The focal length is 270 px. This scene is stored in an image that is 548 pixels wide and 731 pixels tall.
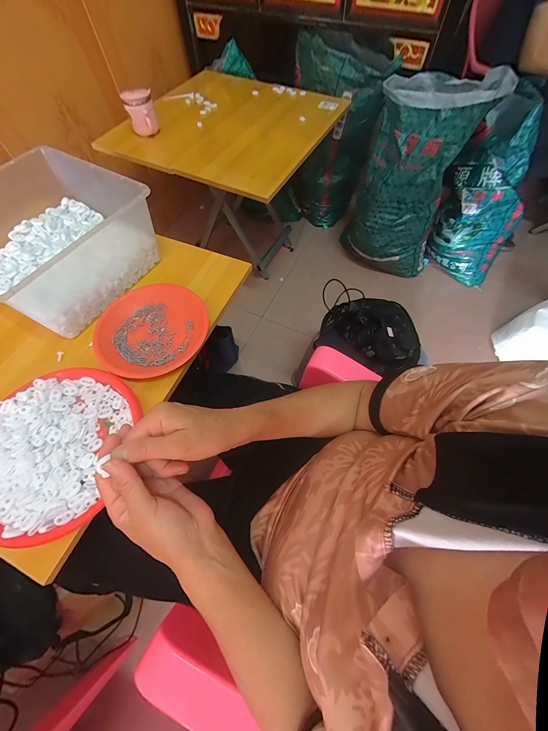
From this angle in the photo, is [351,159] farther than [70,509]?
Yes

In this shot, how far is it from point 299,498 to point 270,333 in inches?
31.48

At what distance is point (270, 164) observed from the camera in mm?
1139

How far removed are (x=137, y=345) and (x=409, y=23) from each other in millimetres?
1039

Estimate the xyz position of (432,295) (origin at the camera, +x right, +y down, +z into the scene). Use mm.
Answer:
(644, -285, 1105)

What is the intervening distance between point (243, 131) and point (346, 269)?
668 millimetres

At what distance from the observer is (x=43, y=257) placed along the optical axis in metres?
0.519

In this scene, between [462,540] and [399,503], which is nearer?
[462,540]

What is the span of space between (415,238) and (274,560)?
43.87 inches

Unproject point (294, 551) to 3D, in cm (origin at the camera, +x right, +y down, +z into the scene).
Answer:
(2.3, 20.3, 29.6)

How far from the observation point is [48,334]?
492 millimetres

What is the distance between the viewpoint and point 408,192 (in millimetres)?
867

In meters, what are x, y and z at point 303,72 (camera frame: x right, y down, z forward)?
(0.095, -0.959, 0.888)

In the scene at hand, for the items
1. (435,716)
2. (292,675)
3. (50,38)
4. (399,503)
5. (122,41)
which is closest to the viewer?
(435,716)

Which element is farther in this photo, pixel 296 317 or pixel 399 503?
pixel 296 317

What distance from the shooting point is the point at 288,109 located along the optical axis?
90.5cm

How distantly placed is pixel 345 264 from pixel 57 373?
110.9cm

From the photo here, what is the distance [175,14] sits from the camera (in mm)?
878

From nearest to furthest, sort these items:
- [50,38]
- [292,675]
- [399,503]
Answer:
1. [399,503]
2. [292,675]
3. [50,38]

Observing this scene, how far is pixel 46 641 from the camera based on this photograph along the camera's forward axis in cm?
51.2

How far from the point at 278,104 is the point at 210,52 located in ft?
1.131

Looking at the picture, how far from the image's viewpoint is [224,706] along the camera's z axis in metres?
0.311

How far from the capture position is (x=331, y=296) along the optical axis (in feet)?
2.159
